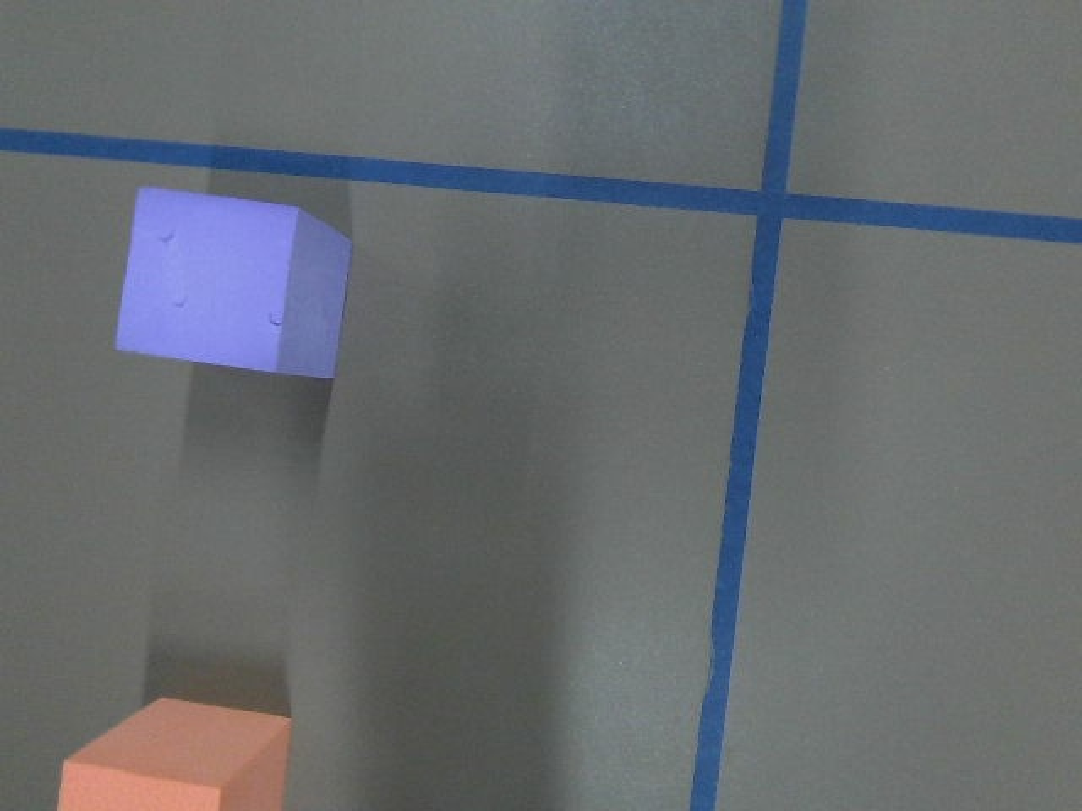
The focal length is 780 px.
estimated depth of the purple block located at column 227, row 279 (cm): 28
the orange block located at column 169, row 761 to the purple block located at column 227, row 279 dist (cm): 18
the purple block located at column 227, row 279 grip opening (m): 0.08
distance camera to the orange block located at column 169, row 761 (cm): 28
